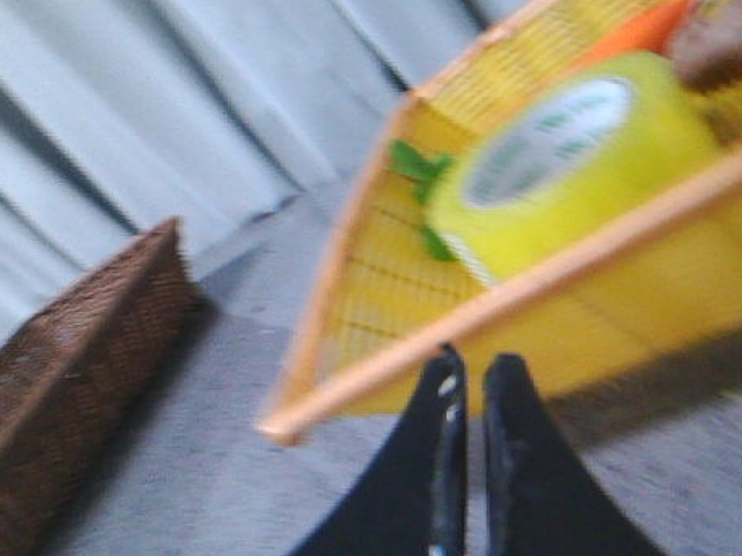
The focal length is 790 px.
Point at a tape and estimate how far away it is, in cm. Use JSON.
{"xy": [615, 133], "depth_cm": 27.8}
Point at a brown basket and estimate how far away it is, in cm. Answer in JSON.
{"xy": [23, 432], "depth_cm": 46.9}
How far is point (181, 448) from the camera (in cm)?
45.6
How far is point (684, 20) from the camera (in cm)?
38.9
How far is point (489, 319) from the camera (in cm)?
21.7
